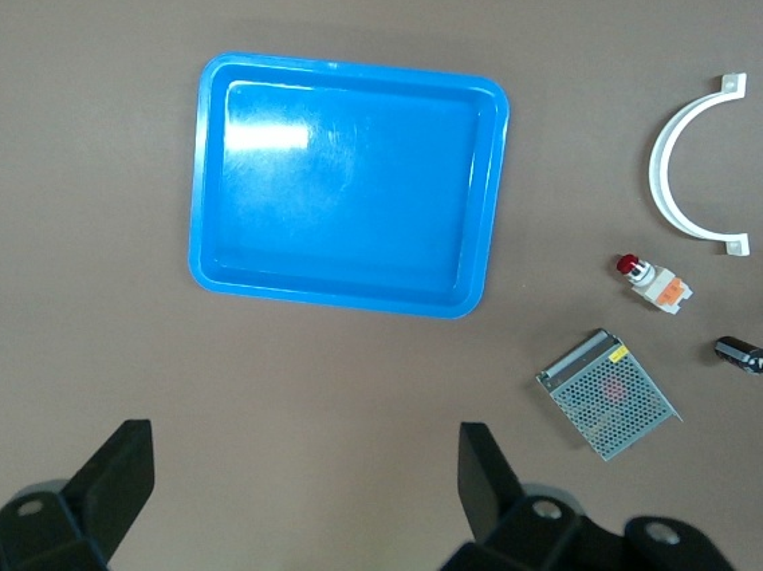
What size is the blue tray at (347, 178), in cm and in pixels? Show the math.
True size ~ 33.3 cm
Opposite edges: (195, 169), (495, 200)
Size in the image = sqrt((495 - 195)**2 + (200 - 169)**2) = 302 px
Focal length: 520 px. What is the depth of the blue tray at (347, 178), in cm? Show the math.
Distance = focal length * true size / size in the image = 520 * 33.3 / 302 = 57.3 cm
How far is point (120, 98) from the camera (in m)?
0.59
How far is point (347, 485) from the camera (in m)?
0.66
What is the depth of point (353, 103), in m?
0.58
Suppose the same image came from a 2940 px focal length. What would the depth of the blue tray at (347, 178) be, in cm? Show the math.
Distance = focal length * true size / size in the image = 2940 * 33.3 / 302 = 324.2 cm
